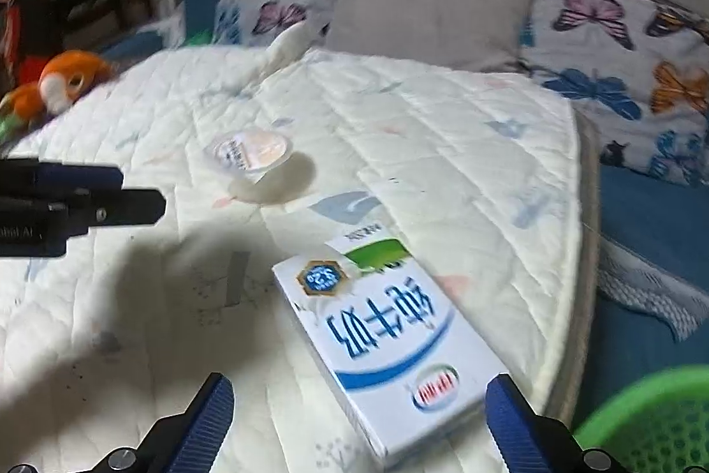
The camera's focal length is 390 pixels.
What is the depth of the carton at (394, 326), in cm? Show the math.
Actual span ≈ 6.3 cm
Opposite edges: (326, 372), (445, 293)
Apparent span = sqrt((445 - 326)^2 + (372 - 293)^2) = 143 px
Depth = focal length * actual span / apparent span = 390 * 6.3 / 143 = 17.2 cm
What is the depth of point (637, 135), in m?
0.769
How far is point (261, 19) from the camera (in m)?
1.065
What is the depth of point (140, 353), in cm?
21.2
